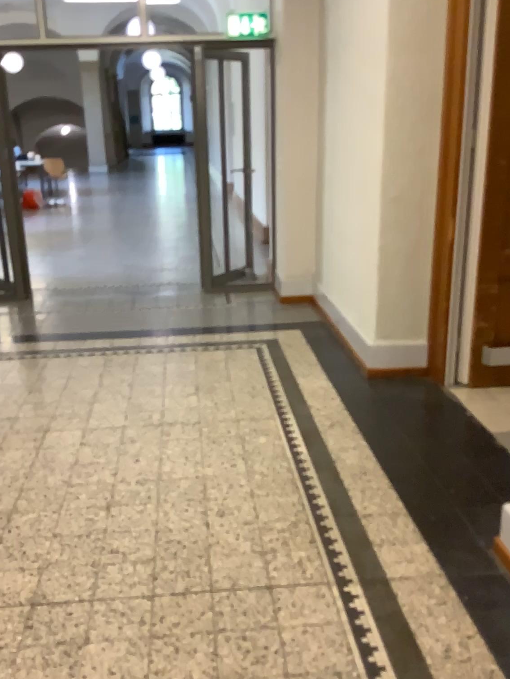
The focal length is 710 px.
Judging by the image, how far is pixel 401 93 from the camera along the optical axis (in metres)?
3.87

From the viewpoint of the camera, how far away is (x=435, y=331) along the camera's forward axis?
13.6 feet

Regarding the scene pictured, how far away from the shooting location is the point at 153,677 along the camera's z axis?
6.67 ft

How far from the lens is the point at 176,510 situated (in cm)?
290

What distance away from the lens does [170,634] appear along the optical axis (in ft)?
7.23

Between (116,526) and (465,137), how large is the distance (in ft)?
8.71

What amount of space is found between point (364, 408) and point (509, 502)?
3.97ft

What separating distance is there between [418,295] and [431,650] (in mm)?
2412

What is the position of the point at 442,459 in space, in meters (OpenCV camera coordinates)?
(0.86, 0.55, 3.29)

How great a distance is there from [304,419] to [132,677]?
1906 millimetres

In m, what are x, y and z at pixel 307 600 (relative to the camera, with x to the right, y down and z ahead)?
(0.17, 0.87, 2.35)

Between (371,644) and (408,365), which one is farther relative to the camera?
(408,365)

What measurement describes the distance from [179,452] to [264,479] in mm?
484

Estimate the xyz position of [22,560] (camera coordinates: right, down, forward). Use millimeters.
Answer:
(-859, 815, 2582)

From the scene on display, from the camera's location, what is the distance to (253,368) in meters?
4.48

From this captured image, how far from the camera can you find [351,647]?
2.15 metres

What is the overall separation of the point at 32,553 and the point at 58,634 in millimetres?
485

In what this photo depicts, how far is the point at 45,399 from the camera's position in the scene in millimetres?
4074

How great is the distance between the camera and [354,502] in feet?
9.64
